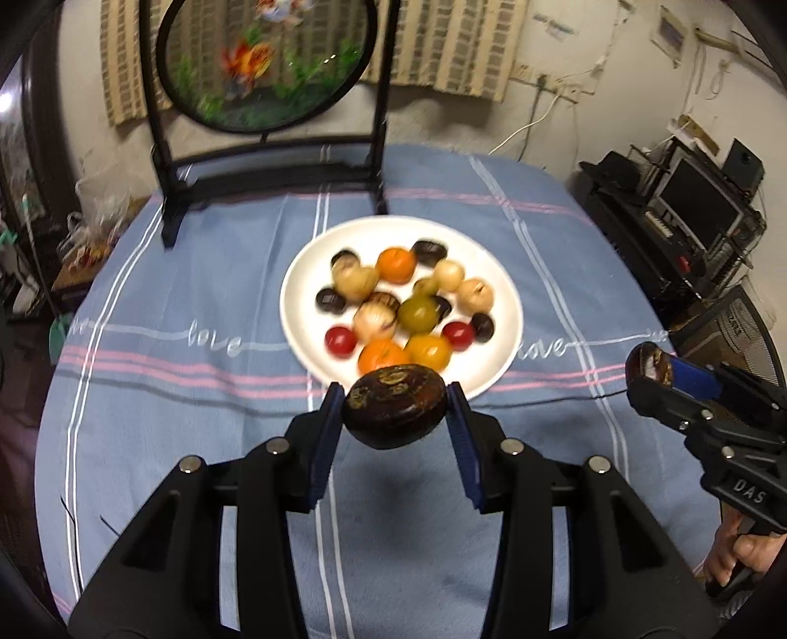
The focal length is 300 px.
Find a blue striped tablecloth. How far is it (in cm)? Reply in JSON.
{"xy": [171, 305], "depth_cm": 29.5}
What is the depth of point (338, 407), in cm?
10.8
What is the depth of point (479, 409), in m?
0.27
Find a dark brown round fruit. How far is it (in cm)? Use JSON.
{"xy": [394, 406], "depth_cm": 10.3}
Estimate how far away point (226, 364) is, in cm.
26.6
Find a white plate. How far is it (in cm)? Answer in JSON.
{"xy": [492, 275], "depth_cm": 35.3}
